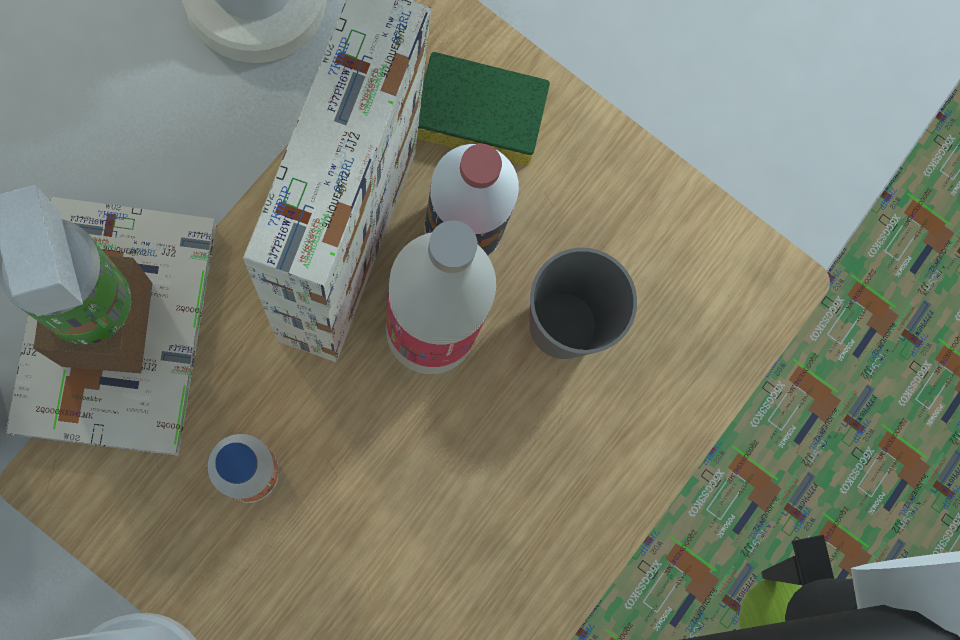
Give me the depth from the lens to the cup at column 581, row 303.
1.103 meters.
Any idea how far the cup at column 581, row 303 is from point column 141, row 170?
0.394 meters.
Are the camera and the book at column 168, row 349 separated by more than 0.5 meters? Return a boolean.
True
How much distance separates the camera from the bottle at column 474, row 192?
0.949 meters.
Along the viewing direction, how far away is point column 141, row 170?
1.096 meters.
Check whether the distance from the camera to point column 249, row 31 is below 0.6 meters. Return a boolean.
False
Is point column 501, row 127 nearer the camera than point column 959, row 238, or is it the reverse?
Point column 501, row 127.
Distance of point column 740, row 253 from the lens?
1.127 meters.
